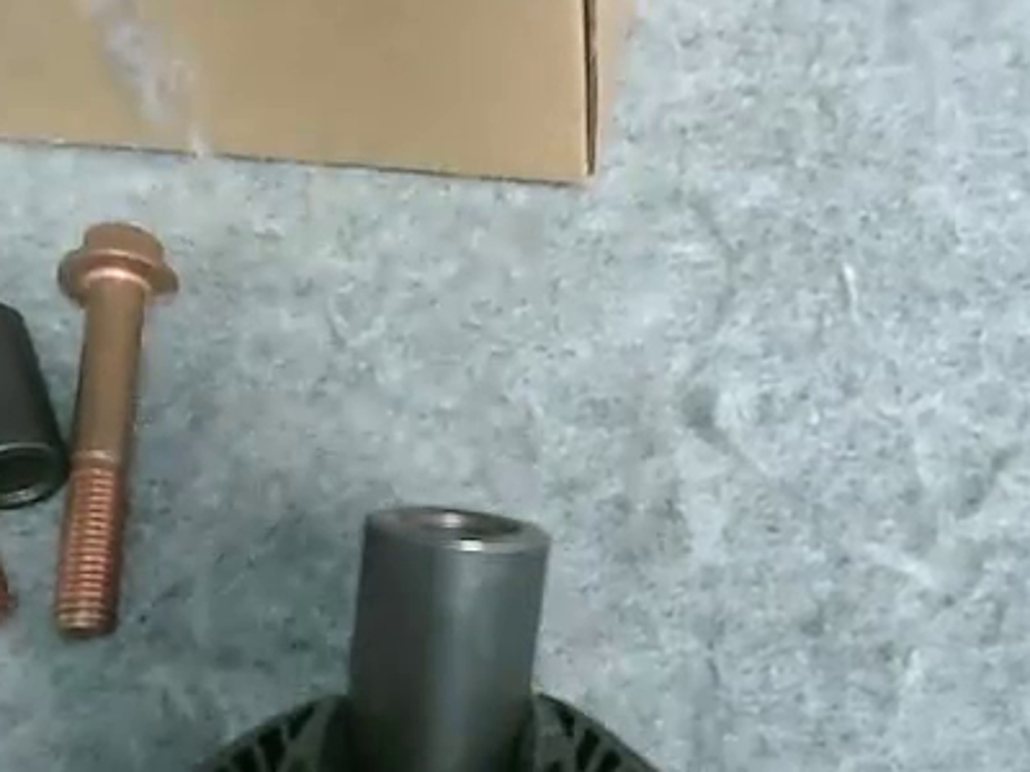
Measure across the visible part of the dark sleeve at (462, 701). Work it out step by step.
Physical size ~ 1.8 cm
Endpoints: (348, 687), (527, 710)
Apparent size = sqrt((527 - 348)**2 + (710 - 687)**2) = 180 px
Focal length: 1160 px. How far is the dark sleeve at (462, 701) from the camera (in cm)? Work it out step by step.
Distance = focal length * physical size / apparent size = 1160 * 1.8 / 180 = 11.6 cm
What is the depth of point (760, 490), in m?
0.188
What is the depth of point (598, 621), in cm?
18.1
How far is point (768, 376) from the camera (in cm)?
19.8
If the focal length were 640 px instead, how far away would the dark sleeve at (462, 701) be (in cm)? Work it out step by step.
Distance = focal length * physical size / apparent size = 640 * 1.8 / 180 = 6.4 cm
